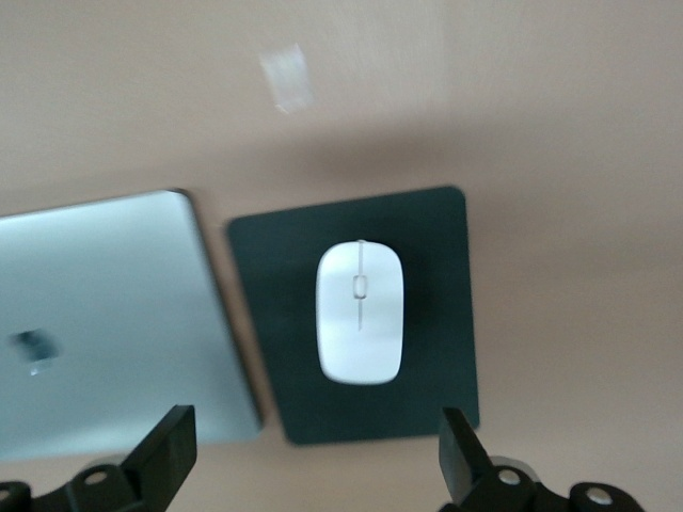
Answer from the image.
Q: Estimate the left/right move needed to align the gripper with the silver laptop.
a. right by 0.163 m b. left by 0.163 m
A: b
Q: I want to know how far the silver laptop is from the camera.
a. 0.309 m b. 0.478 m
A: a
Q: How much should the hand move up or down, in its own frame, to line up with the white mouse?
a. down by 0.034 m b. up by 0.034 m
A: b
